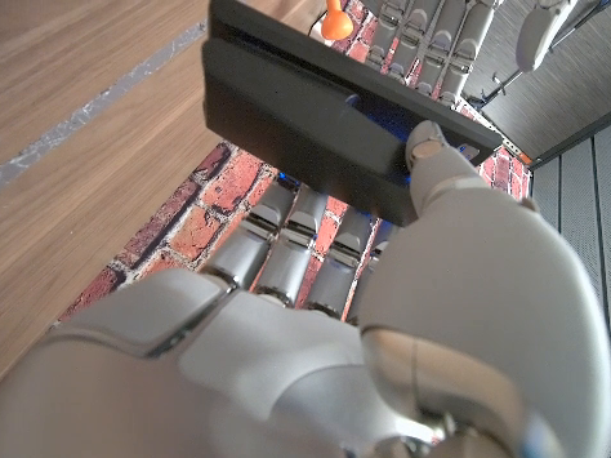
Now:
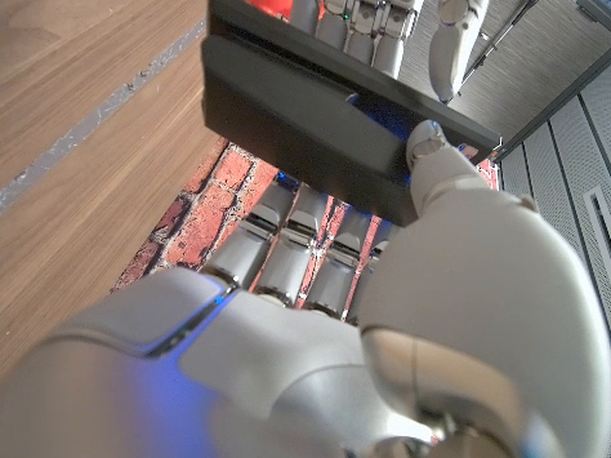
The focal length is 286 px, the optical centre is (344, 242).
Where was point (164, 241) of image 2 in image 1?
[203, 183]
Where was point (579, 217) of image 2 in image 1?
[604, 241]
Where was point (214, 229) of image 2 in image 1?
[249, 180]
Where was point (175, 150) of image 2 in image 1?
hidden
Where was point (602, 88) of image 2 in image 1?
out of view
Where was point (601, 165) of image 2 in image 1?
out of view
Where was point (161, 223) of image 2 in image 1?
[202, 165]
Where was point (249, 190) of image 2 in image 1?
hidden
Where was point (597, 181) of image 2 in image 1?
out of view
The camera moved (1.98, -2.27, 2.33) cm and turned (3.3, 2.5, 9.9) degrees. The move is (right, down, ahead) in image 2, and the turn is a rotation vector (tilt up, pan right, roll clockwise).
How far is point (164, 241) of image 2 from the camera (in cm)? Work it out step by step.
In image 1: (203, 183)
Lens distortion: small
With the camera's turn undone = (203, 183) rotated by (-3.3, -2.5, -9.9) degrees = (182, 225)
Shift in x = 182 − 164 = 18 px
Pixels from centre = 182 − 344 = -162 px
Depth = (focal length × move right − pixels from centre × move ahead) ÷ shift = (286 × 1.98 − (-162) × 2.33) ÷ 18 = (566.28 − (-377.46)) ÷ 18 = 943.74 ÷ 18 = 52.4 cm
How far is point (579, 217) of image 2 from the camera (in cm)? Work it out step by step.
In image 1: (604, 241)
Lens distortion: small
With the camera's turn undone = (604, 241) rotated by (-3.3, -2.5, -9.9) degrees = (579, 215)
Shift in y = 215 − 217 = -2 px, too small to triangulate
Depth by eye ≈ 141.0 cm
